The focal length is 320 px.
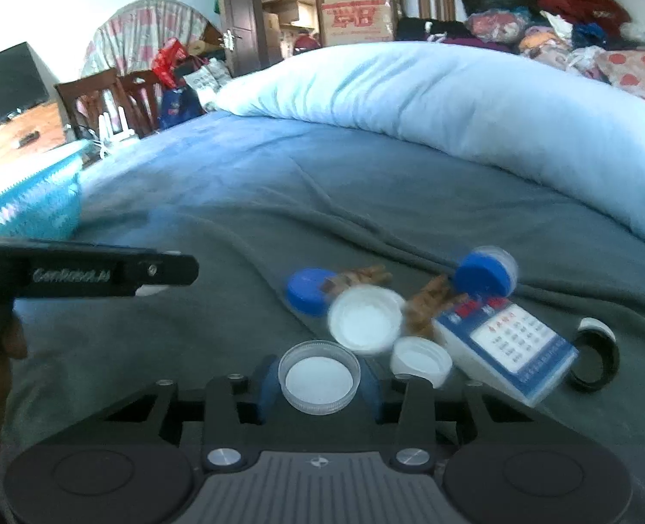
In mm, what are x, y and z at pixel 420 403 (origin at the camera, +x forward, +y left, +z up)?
(75, -26, -37)

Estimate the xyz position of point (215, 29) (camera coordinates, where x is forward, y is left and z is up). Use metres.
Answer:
(2.071, 0.898, 1.995)

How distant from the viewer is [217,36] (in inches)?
82.28

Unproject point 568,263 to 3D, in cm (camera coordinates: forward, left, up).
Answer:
(20.7, -20.3, 0.3)

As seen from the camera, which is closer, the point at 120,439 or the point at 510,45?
the point at 120,439

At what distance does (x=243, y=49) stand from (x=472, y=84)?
2.360m

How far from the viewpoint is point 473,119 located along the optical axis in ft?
1.324

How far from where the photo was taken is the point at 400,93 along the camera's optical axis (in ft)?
1.584

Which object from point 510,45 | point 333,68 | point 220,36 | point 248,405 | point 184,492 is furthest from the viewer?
point 220,36

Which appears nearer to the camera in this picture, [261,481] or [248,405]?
[261,481]

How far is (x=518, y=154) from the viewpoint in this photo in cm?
37.0

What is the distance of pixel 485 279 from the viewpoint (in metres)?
0.169

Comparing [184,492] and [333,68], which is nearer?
[184,492]

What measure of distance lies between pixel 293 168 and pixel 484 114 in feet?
0.951

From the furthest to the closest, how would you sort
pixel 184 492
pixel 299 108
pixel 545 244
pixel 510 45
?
pixel 510 45
pixel 299 108
pixel 545 244
pixel 184 492

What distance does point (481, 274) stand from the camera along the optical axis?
0.559ft

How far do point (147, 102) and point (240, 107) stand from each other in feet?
4.681

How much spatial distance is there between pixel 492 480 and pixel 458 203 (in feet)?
1.017

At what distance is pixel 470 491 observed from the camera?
0.135 ft

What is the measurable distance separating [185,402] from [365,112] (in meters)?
0.581

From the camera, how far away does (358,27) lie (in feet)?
4.506

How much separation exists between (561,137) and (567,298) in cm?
28.0

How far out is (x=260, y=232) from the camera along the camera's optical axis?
0.933 ft
